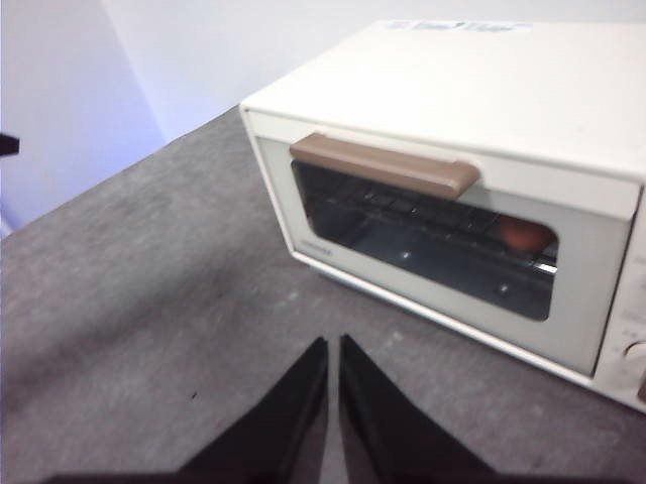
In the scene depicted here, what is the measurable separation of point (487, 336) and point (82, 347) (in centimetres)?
40.4

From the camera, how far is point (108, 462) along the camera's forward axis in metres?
0.37

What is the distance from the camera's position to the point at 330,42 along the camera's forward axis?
0.85 metres

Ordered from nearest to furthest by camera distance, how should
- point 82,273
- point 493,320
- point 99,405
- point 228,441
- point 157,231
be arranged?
point 228,441
point 493,320
point 99,405
point 82,273
point 157,231

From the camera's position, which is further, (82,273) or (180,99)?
(180,99)

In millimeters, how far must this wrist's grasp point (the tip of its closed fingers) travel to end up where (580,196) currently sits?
181

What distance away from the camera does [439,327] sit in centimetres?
41.3

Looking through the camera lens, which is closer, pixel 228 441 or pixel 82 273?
pixel 228 441

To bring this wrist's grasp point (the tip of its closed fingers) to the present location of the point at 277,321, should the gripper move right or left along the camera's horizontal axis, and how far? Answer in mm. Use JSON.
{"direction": "left", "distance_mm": 55}

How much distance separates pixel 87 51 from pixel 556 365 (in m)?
1.38

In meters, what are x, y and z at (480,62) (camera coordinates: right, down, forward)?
(0.114, -0.136, 0.347)

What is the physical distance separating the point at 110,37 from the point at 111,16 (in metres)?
0.06

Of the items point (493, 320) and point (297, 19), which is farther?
point (297, 19)

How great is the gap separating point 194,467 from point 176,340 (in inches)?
16.63

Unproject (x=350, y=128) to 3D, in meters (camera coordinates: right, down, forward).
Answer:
(0.014, -0.079, 0.319)

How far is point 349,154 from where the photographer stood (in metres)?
0.30

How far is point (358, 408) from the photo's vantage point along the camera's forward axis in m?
0.08

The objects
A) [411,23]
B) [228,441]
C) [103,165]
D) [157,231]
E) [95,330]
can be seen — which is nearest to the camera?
[228,441]

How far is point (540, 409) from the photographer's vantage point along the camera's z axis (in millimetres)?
338

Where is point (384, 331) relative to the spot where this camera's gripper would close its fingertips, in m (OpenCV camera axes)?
(0.048, 0.054, 0.298)

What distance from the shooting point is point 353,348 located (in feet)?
0.37

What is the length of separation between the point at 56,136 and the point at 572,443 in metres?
1.40

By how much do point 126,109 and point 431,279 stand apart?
129.8cm

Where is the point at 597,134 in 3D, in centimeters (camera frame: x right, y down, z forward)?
(14.0, -5.6, 24.0)

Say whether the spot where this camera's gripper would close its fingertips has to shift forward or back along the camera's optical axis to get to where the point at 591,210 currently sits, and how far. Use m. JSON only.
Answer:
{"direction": "forward", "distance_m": 0.115}

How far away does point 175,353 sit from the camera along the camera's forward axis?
448 mm

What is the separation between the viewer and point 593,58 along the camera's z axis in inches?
12.27
